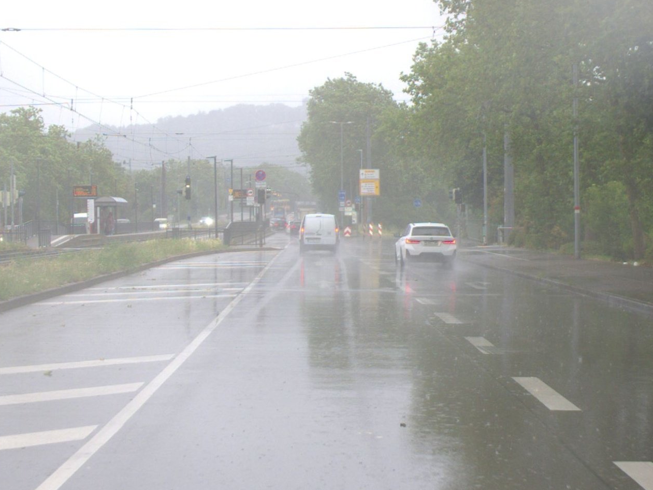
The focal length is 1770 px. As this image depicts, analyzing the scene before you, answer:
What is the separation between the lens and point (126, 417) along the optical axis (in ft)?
45.3

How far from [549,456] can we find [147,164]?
5166 millimetres

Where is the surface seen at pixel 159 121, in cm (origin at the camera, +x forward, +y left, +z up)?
(1856, 175, 127)

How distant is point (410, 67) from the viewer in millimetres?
18613

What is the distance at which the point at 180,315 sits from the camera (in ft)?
61.9

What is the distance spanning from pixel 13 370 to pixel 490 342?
487cm

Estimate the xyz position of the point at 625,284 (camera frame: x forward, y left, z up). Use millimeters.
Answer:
(18553, -3127, -409)

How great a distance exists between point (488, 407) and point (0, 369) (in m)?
5.21

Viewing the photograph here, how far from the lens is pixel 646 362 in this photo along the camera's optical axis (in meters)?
18.4

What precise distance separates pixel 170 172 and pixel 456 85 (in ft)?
10.4

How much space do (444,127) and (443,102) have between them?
0.25 metres

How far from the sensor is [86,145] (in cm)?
1850

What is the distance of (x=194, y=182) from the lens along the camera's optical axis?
18675 millimetres

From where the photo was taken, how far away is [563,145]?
18561 mm

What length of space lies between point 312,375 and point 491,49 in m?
3.88

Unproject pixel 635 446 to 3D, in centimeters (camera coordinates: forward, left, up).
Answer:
(1831, -319, -207)

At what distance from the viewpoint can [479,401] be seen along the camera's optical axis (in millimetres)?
18550

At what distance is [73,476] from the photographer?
10.5 m
